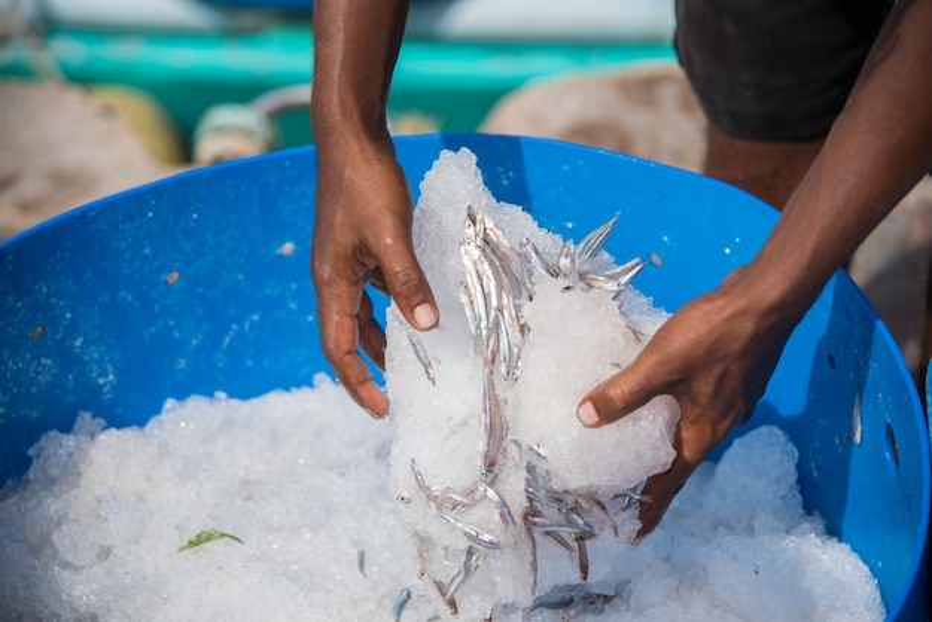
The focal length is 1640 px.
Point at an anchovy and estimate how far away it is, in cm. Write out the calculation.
Position in the image: (492, 424)
Edge pixels: (489, 369), (492, 470)
Apparent size = √((492 - 489)² + (470 - 369)²) = 101 px
Actual size ≈ 6.6 cm
Distance from the camera = focal length × actual size / apparent size = 1640 × 6.6 / 101 = 107.2 cm
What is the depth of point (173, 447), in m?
1.382
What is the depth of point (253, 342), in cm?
144.9
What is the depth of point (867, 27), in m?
1.343
